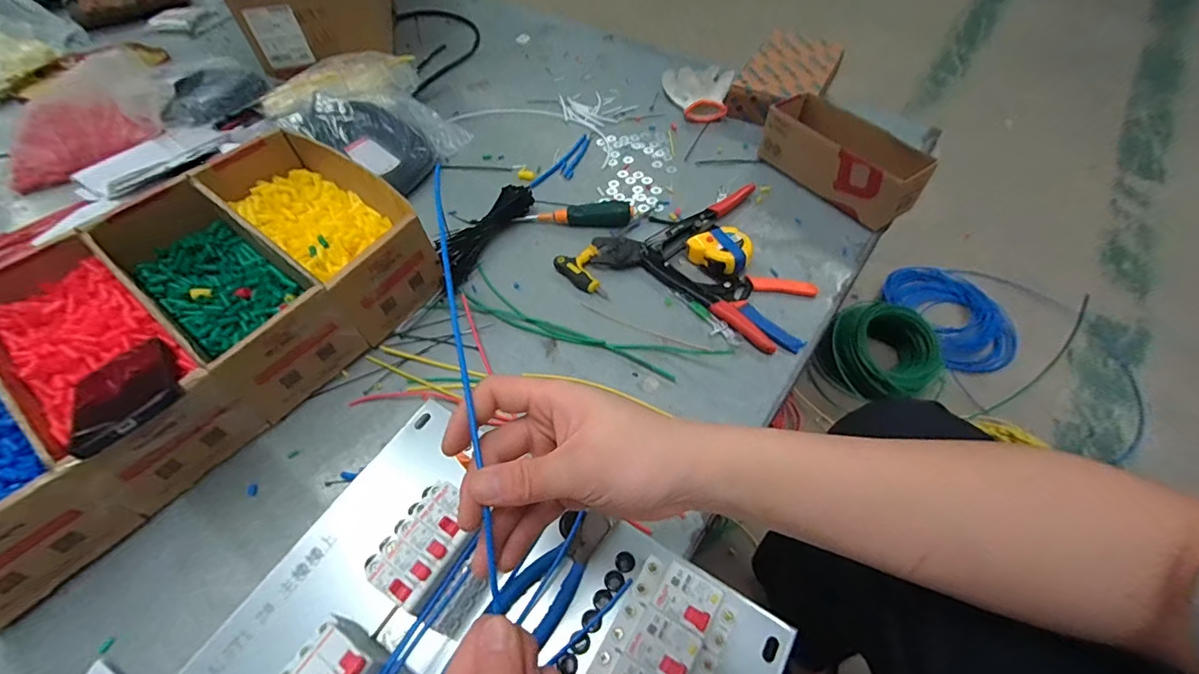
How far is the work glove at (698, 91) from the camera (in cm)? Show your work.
Edge pixels: (661, 78), (735, 78)
True size ≈ 13.1 cm
Apparent size = 735 - 661 = 74 px
Focal length ≈ 510 px
Distance from the camera = focal length · true size / apparent size = 510 · 13.1 / 74 = 90.3 cm
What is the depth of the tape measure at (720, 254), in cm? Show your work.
Edge pixels: (686, 251), (753, 251)
True size ≈ 8.8 cm
Apparent size = 753 - 686 = 67 px
Distance from the camera = focal length · true size / apparent size = 510 · 8.8 / 67 = 67.0 cm
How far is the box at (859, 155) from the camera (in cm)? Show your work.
Edge pixels: (765, 118), (917, 201)
True size ≈ 24.8 cm
Apparent size = √((917 - 765)² + (201 - 118)²) = 173 px
Distance from the camera = focal length · true size / apparent size = 510 · 24.8 / 173 = 73.1 cm
